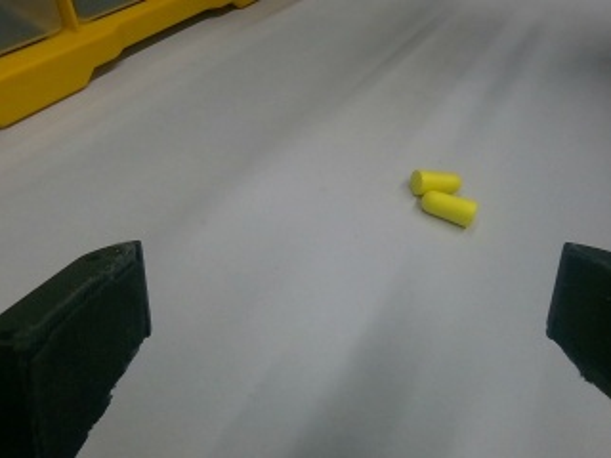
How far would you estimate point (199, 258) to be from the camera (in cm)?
17.2

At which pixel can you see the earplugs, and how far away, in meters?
(442, 197), 0.194 meters

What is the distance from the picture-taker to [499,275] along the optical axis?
0.602ft

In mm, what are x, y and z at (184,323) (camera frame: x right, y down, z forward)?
(-45, 35, 154)

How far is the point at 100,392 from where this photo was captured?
0.238ft

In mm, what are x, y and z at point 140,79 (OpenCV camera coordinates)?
(-97, -88, 244)

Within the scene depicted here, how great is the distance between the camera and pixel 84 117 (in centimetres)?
21.8

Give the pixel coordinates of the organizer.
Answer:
(12,84)

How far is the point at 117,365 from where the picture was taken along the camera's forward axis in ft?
0.256

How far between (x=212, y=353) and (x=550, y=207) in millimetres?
185

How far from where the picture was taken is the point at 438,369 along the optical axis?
15.3 cm

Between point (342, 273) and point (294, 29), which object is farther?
point (294, 29)

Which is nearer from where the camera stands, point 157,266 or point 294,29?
point 157,266

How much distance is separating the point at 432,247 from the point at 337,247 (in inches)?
1.76

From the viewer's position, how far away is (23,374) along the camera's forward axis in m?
0.055

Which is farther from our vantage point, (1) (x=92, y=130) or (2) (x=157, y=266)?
(1) (x=92, y=130)

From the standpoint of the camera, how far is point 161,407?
0.135 meters

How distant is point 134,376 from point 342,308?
79 mm
